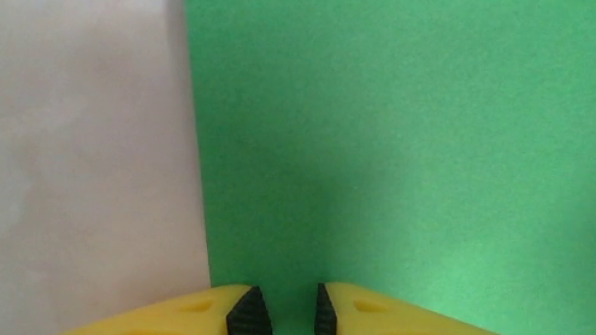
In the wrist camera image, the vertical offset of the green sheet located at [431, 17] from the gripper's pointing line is 0.054 meters up.
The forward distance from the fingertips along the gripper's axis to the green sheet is 0.010 meters.
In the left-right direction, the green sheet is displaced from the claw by 0.025 meters to the right.
